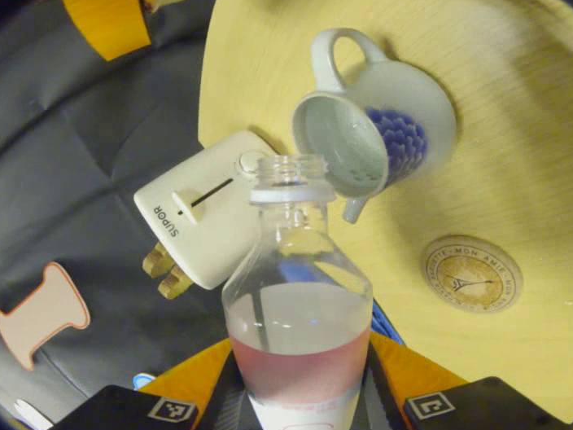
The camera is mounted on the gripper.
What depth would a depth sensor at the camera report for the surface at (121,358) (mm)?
328 millimeters
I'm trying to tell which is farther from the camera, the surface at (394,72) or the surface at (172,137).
the surface at (172,137)
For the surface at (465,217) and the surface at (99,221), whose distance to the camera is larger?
the surface at (99,221)
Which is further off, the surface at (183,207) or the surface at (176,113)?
the surface at (176,113)
